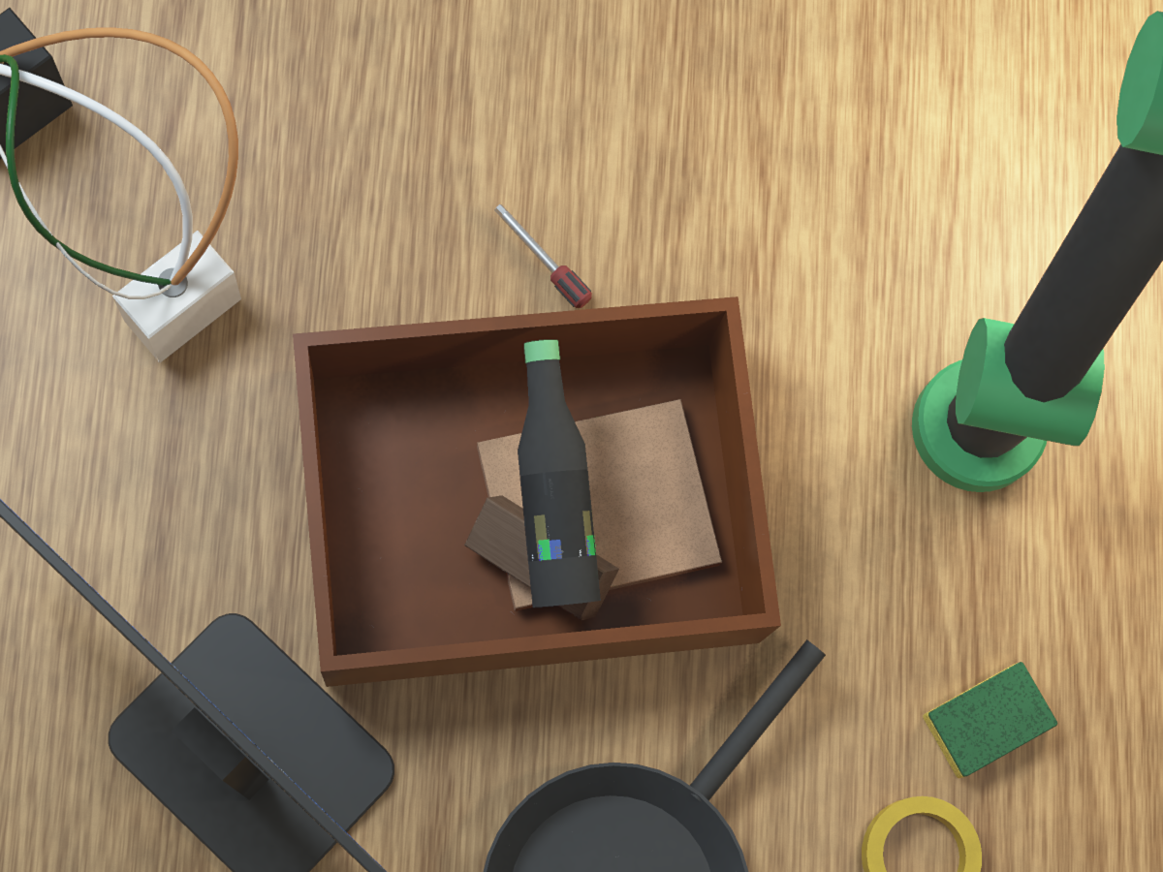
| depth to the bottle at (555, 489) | 1.8 m |
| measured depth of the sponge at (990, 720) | 1.9 m |
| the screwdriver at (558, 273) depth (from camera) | 2.0 m |
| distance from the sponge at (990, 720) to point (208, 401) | 0.8 m |
